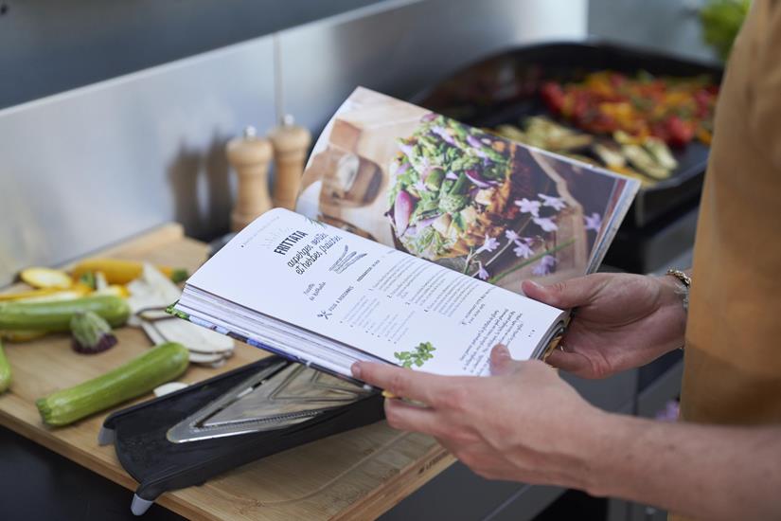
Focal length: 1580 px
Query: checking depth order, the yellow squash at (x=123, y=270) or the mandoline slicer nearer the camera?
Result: That would be the mandoline slicer.
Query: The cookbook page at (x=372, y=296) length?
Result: Maybe 0.25 m.
